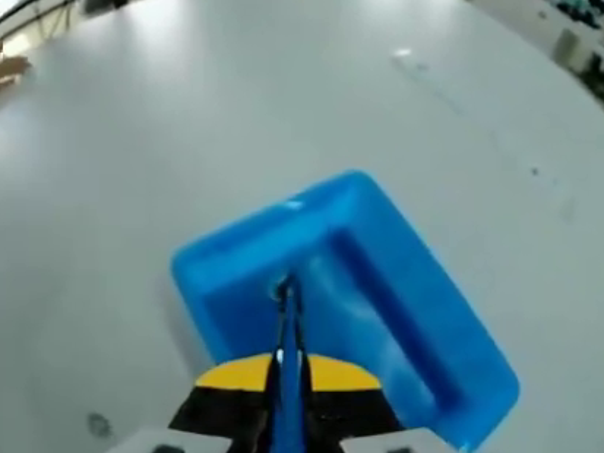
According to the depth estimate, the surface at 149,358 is 16.3 centimeters from the camera.
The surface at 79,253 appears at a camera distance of 18.9 centimeters.
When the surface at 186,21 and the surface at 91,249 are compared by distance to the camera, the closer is the surface at 91,249.
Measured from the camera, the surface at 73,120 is 25.5 centimeters away.
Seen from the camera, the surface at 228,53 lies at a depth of 32.8 centimeters.
